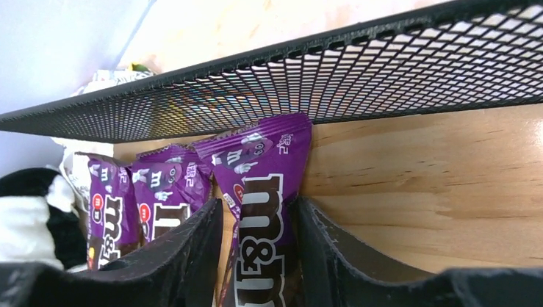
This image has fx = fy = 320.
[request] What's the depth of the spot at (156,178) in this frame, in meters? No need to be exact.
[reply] 0.18 meters
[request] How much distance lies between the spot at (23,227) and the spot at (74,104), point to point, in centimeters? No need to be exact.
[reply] 50 centimeters
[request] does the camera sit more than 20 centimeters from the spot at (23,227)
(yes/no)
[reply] Yes
